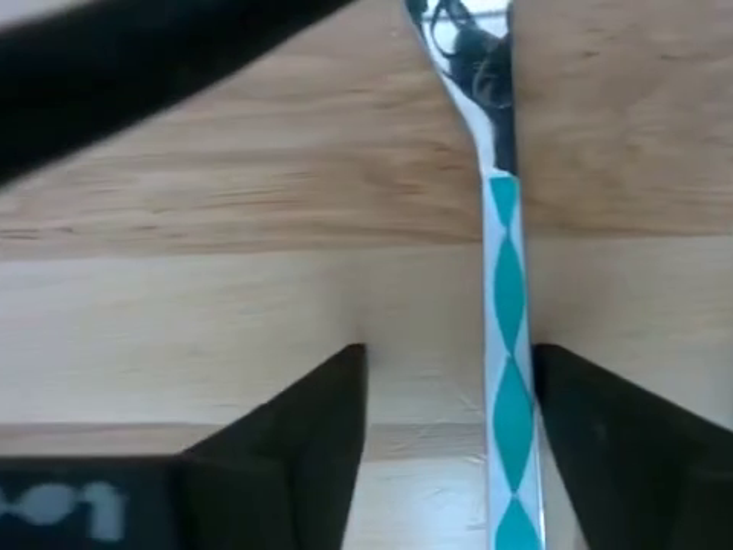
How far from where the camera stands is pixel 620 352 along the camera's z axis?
0.10 m

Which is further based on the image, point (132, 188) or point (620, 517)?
point (132, 188)

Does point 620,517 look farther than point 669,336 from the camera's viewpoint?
No

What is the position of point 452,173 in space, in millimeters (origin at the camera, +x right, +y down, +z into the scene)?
(17, -20, 96)

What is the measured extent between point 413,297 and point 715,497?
0.07m

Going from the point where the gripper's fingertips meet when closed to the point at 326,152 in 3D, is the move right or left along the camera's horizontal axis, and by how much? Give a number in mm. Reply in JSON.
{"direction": "left", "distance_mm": 28}

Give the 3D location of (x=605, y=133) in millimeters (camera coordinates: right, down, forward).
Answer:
(45, -27, 90)

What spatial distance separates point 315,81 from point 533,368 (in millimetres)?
73

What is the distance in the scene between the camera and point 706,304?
9.7 cm

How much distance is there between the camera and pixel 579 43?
86mm

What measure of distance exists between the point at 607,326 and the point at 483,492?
0.169 ft

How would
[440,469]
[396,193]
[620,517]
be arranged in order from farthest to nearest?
[440,469] → [396,193] → [620,517]

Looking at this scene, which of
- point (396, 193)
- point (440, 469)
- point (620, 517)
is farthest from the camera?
point (440, 469)

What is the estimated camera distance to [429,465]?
0.392ft

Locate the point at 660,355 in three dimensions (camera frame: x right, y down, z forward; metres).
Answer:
(0.065, 0.018, 0.102)

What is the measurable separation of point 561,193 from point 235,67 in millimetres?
67

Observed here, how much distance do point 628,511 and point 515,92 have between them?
73mm

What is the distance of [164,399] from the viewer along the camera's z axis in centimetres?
12.4

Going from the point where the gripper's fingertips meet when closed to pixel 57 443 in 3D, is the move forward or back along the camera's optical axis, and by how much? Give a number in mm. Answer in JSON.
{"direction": "forward", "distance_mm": 25}

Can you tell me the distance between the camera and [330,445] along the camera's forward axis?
0.238ft

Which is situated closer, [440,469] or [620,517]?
[620,517]

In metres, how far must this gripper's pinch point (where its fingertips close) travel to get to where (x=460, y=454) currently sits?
0.03

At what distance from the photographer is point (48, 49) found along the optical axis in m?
0.10

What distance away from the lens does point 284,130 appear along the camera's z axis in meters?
0.10

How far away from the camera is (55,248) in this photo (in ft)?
0.38

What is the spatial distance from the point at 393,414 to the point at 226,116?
74mm

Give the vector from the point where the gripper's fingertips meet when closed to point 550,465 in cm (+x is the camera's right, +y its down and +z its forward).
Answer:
(2.2, 2.4, 0.2)
